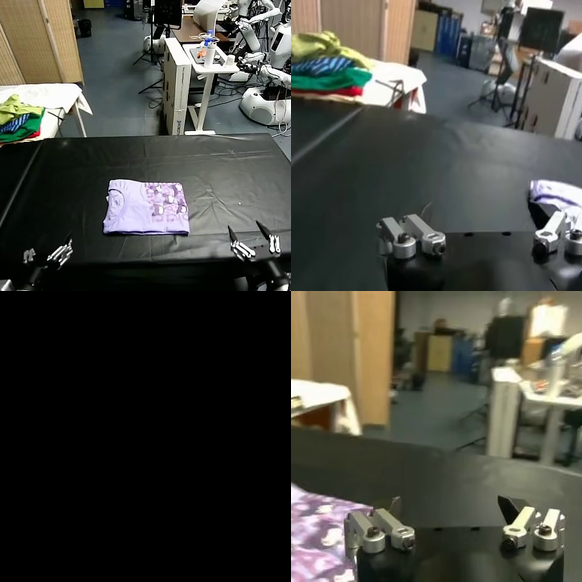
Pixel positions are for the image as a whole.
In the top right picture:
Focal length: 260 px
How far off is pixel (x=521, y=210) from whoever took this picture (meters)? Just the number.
0.401

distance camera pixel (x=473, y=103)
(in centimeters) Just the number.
350.4

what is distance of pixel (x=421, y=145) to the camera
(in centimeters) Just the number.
54.3

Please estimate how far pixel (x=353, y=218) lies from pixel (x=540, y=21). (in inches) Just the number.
90.7

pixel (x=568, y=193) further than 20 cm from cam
Yes

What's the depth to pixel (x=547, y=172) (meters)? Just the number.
0.514

